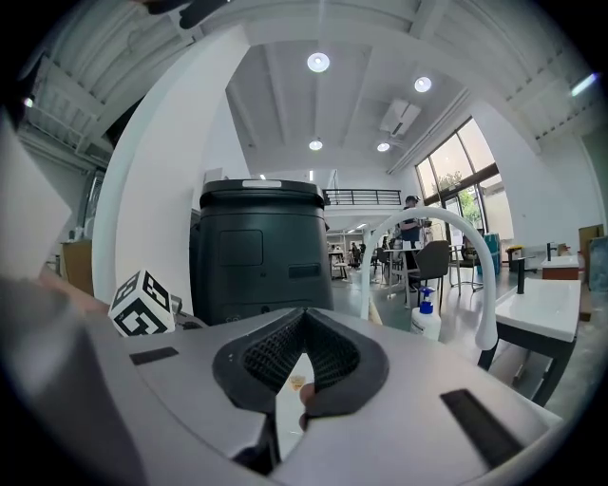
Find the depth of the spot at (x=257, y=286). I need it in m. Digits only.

0.46

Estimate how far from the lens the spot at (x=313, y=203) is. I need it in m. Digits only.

0.56

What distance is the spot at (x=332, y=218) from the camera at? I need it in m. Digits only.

5.90

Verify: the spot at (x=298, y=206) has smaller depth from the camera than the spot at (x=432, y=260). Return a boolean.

true

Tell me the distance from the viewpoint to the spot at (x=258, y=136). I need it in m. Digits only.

4.75

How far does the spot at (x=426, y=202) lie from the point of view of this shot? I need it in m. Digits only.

4.53

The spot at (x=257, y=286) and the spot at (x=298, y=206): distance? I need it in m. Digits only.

0.32

